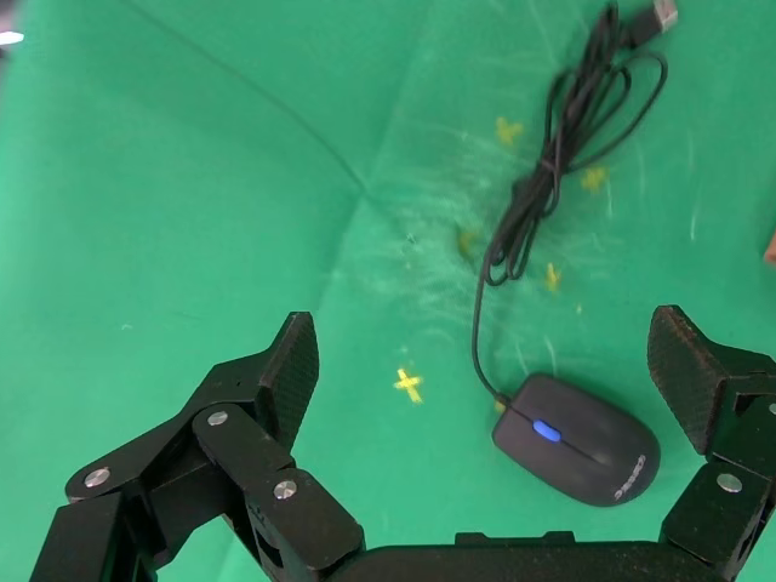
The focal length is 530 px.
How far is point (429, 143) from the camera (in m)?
0.26
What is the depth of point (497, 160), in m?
0.27
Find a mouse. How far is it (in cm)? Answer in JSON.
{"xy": [586, 448], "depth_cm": 29.9}
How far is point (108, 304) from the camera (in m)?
0.24
